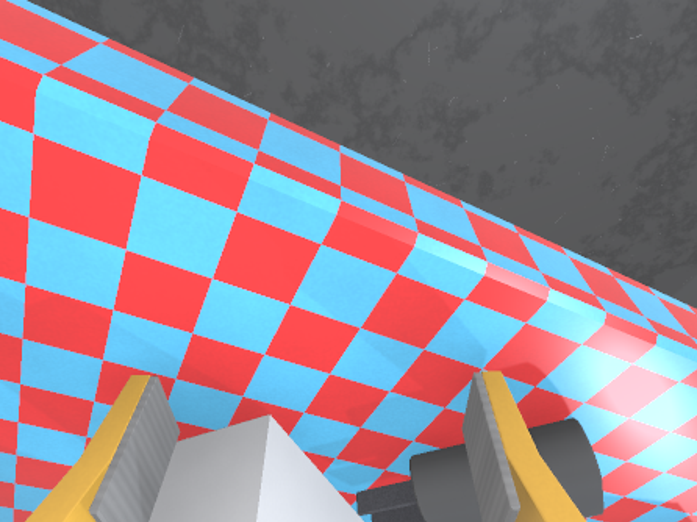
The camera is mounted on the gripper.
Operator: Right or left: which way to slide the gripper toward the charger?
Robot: right
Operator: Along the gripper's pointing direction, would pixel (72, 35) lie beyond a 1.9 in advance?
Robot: no
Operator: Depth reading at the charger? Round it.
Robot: 5 in
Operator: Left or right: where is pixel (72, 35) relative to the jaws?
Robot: left
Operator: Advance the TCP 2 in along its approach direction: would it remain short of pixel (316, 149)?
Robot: no
